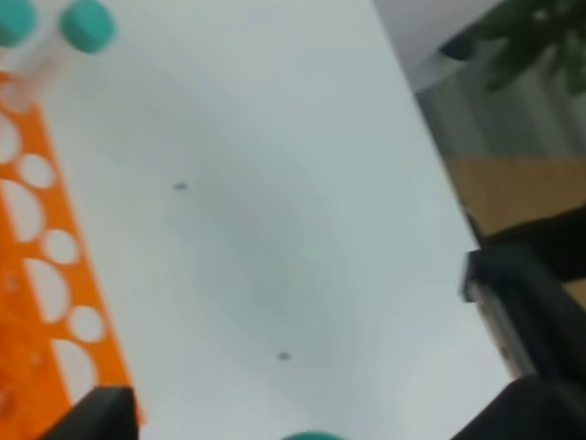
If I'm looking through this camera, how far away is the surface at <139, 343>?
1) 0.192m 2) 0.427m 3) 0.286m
2

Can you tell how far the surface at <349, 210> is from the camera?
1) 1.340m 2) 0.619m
2

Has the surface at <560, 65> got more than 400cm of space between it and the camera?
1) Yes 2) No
2

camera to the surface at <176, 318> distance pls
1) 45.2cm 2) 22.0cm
1

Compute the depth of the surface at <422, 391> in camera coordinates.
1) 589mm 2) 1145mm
1

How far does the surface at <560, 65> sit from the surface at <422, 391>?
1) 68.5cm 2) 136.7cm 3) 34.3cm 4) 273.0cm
2

